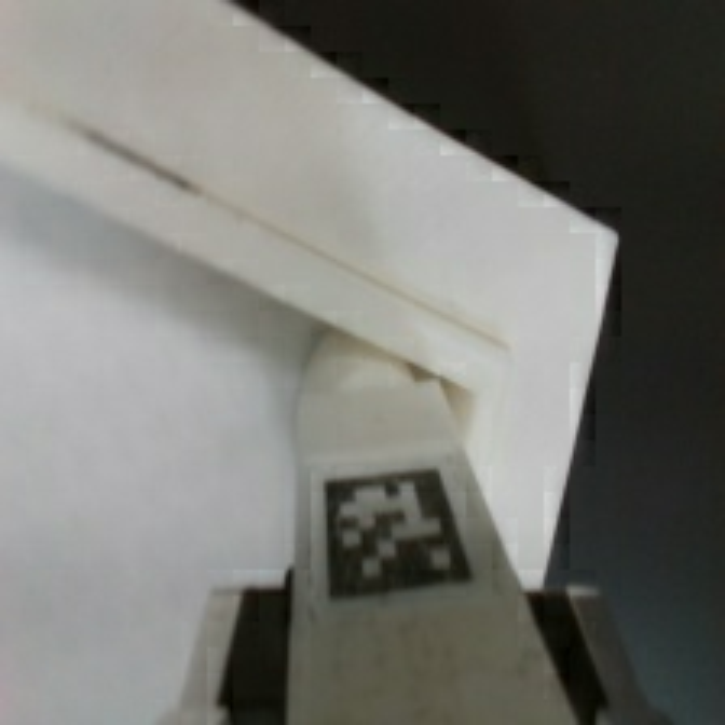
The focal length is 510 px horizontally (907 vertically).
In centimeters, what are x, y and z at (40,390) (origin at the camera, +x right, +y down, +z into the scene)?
(-8.3, 0.5, 13.0)

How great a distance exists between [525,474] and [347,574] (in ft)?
0.21

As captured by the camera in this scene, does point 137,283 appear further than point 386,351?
Yes

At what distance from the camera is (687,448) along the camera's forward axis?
6.23 inches

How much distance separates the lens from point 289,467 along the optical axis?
0.14 meters

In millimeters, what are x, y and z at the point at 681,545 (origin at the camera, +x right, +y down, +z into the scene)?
(100, 34, 163)

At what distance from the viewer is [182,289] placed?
0.428 feet

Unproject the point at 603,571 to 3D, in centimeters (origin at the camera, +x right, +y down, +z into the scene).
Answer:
(7.4, 3.8, 16.1)

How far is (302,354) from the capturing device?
137 millimetres

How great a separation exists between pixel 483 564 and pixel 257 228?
6.0cm

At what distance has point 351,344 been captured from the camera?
4.17 inches

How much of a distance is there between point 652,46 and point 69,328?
0.16m

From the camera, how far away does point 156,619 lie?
0.14 m

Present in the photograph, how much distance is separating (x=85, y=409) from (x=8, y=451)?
0.02 metres

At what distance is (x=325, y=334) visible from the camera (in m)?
0.13

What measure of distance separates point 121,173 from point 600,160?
11.9 centimetres

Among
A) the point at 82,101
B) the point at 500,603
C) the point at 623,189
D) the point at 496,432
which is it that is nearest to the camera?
the point at 500,603

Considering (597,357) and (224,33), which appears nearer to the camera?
(224,33)

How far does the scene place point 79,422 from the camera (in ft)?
0.43

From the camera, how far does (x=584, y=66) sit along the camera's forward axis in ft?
0.45

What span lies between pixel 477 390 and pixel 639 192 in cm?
6.6

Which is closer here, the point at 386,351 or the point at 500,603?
the point at 500,603

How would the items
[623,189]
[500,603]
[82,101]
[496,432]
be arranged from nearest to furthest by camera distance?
[500,603], [82,101], [496,432], [623,189]
